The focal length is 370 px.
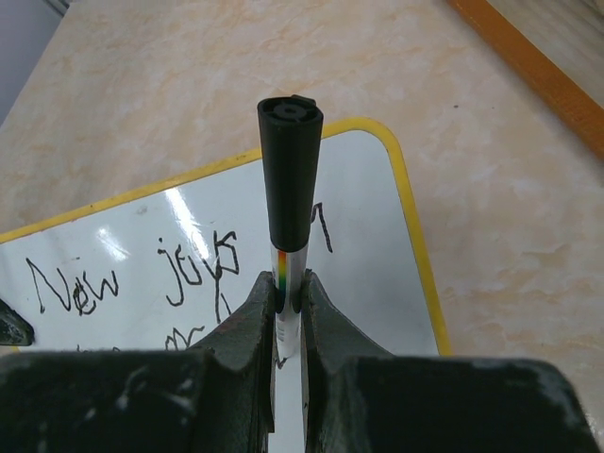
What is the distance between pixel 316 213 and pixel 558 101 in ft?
0.696

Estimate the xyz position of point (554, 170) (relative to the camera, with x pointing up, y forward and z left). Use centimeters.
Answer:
(4.4, 26.9, -18.6)

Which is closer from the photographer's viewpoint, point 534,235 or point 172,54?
point 534,235

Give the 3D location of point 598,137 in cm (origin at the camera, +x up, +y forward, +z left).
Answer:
(6.2, 24.4, -19.8)

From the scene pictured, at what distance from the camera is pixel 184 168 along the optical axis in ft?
1.375

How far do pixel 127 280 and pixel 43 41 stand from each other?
2.498 feet

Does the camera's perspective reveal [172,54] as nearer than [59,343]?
No

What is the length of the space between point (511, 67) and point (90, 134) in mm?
523

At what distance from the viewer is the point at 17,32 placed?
688 mm

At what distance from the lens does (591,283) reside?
235mm

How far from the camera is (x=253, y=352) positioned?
7.7 cm

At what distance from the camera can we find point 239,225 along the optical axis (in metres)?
0.194

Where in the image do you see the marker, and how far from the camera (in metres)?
[288, 170], 0.074 metres

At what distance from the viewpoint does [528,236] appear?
259 millimetres

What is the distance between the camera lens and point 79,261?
0.231m

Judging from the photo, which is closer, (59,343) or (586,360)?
(586,360)

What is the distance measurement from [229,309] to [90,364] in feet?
0.594

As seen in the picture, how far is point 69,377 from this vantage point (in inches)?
1.29
